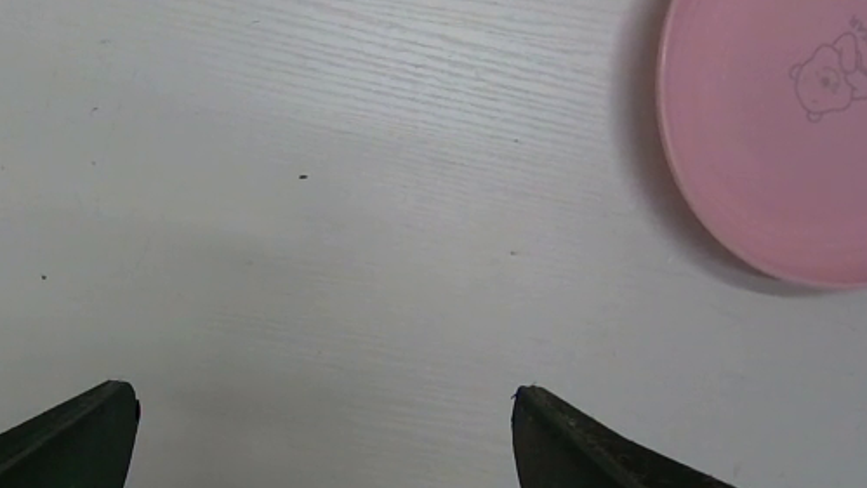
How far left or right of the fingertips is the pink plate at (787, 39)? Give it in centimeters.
It comes to 22 cm to the right.
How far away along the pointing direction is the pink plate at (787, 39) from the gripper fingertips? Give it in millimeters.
231 mm more.
